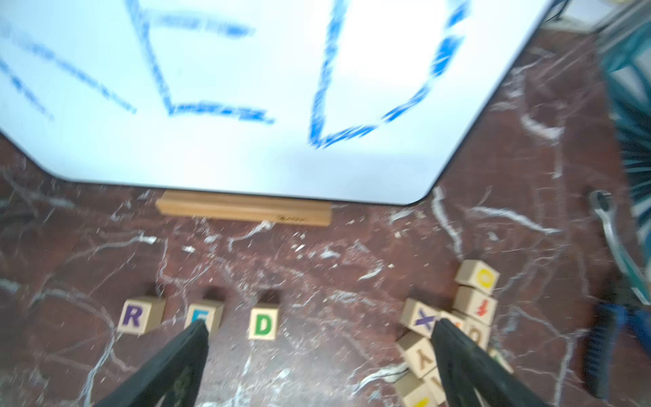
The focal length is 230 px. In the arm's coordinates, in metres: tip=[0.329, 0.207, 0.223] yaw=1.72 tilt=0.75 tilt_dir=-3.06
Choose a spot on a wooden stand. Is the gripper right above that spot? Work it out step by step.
Wooden stand: at (179, 202)
Spot straight below the gripper: (310, 291)
Offset right in the image ≈ -0.146 m
Offset up in the image ≈ 0.088 m
Image right, in the arm's axes = (cos(yaw), sin(yaw)) = (cos(1.72), sin(1.72)) = (-0.149, 0.989)
Image up, in the arm's axes = (-sin(yaw), cos(yaw)) = (-0.989, -0.149)
Move = offset right × image right + offset up × image up = -0.146 × (-0.149, 0.989) + 0.088 × (-0.989, -0.149) = (-0.065, -0.158) m
Goal = tip + move = (0.329, 0.207) + (-0.065, -0.158) = (0.264, 0.049) m
Length of the move = √((-0.065)² + (-0.158)²) = 0.171 m
Lined up (within 0.02 m)? 0.171 ≥ 0.02, so no
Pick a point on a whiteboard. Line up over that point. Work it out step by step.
Whiteboard: at (322, 99)
Spot straight below the gripper: (310, 291)
Offset right in the image ≈ 0.002 m
Offset up in the image ≈ 0.142 m
Image right, in the arm's axes = (cos(yaw), sin(yaw)) = (cos(1.72), sin(1.72)) = (-0.149, 0.989)
Image up, in the arm's axes = (-sin(yaw), cos(yaw)) = (-0.989, -0.149)
Move = offset right × image right + offset up × image up = 0.002 × (-0.149, 0.989) + 0.142 × (-0.989, -0.149) = (-0.141, -0.019) m
Goal = tip + move = (0.329, 0.207) + (-0.141, -0.019) = (0.188, 0.188) m
Length of the move = √((-0.141)² + (-0.019)²) = 0.142 m
Lined up already (within 0.02 m)? 0.142 ≥ 0.02, so no
